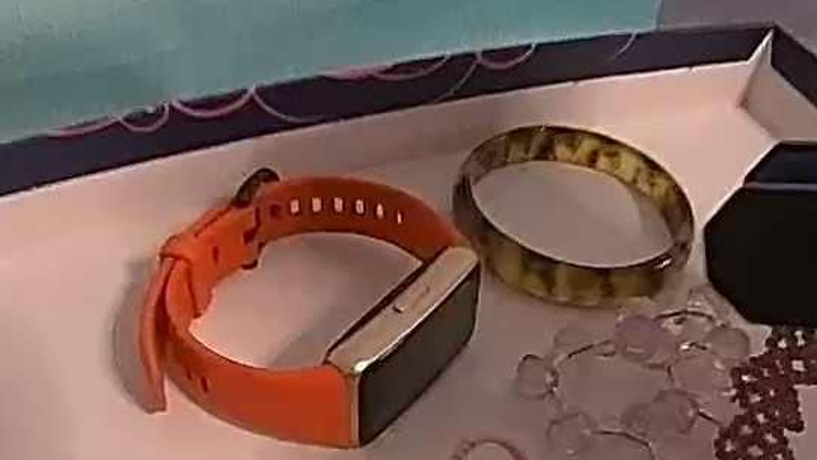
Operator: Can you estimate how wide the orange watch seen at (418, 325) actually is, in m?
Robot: 0.065 metres.
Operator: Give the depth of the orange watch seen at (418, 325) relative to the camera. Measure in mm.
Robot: 173 millimetres.
